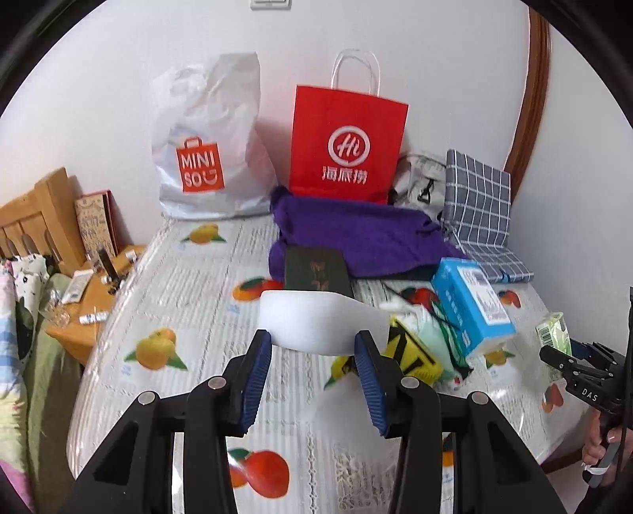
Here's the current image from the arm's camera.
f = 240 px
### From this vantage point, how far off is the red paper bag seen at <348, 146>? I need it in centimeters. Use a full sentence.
Measured from the camera, the red paper bag seen at <348, 146> is 43.6 cm away.

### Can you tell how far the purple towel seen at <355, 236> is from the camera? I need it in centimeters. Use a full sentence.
The range from the camera to the purple towel seen at <355, 236> is 46.6 cm.

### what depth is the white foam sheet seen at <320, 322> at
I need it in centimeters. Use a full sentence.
Measured from the camera, the white foam sheet seen at <320, 322> is 11.2 cm away.

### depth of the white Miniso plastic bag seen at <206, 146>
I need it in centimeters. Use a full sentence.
The white Miniso plastic bag seen at <206, 146> lies at roughly 33.0 cm from the camera.

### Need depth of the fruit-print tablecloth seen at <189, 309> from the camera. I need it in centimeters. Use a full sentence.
From the look of it, the fruit-print tablecloth seen at <189, 309> is 30.1 cm from the camera.

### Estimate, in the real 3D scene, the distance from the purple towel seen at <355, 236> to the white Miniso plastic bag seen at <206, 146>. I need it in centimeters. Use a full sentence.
In the real scene, the purple towel seen at <355, 236> and the white Miniso plastic bag seen at <206, 146> are separated by 32.1 cm, point to point.

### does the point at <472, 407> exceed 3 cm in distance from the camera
yes

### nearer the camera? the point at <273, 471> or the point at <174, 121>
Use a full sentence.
Checking the point at <273, 471> against the point at <174, 121>, the one with less depth is the point at <273, 471>.

